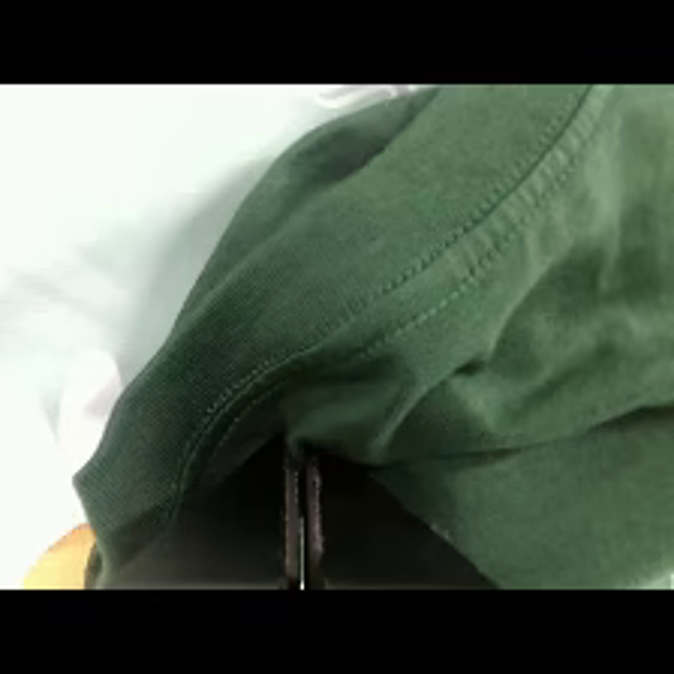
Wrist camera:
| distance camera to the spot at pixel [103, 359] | 153 mm. |
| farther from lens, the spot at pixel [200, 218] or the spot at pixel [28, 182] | The spot at pixel [200, 218]. |
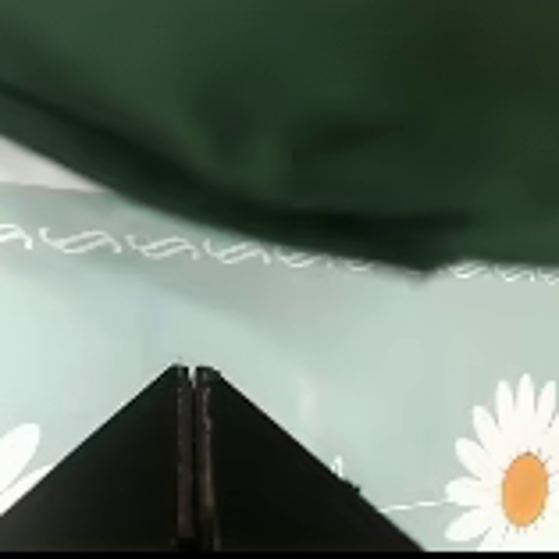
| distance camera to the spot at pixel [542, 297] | 464 mm. |
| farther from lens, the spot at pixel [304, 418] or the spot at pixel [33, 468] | The spot at pixel [304, 418]. |
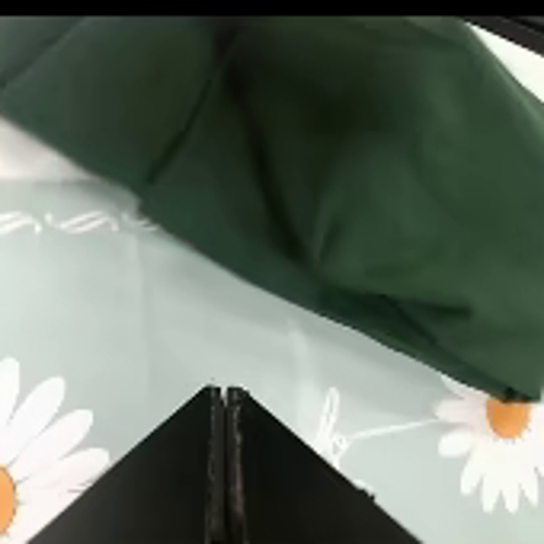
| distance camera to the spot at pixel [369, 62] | 398 mm. |
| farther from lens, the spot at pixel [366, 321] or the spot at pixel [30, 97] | The spot at pixel [366, 321]. |
